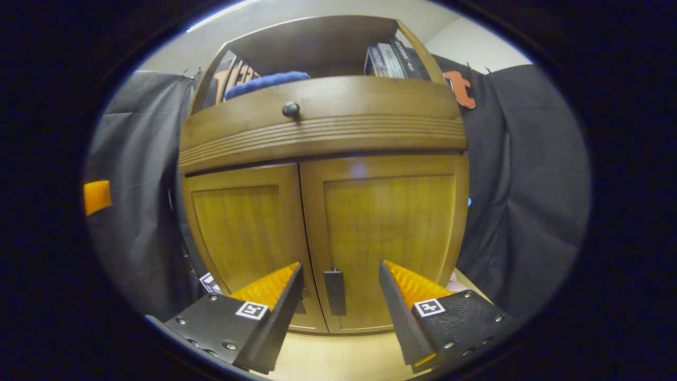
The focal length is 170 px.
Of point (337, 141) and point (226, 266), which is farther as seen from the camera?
point (226, 266)

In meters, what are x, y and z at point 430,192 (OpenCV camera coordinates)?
(0.136, -0.002, 0.225)

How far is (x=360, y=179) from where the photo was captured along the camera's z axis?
0.735 feet

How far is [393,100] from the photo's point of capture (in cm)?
19.9

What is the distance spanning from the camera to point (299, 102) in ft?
0.668

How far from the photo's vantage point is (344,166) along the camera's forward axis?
0.220 m

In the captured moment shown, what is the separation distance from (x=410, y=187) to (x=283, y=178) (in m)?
0.181

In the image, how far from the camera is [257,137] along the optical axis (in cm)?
21.2

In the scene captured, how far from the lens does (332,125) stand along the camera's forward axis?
0.681 ft

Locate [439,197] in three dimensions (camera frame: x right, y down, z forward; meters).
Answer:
(0.154, 0.007, 0.226)

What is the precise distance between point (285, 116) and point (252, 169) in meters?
0.100

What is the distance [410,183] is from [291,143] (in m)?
0.177

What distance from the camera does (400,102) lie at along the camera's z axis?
199 millimetres

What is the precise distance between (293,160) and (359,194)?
0.107 meters

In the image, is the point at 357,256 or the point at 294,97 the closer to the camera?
the point at 294,97

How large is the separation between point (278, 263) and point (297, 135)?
0.754 ft

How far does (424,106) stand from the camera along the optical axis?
7.77 inches

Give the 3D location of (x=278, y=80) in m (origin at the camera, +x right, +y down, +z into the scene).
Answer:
(-0.112, -0.233, 0.225)

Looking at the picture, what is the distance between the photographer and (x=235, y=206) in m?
0.234

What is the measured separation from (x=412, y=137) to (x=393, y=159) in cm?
4.6
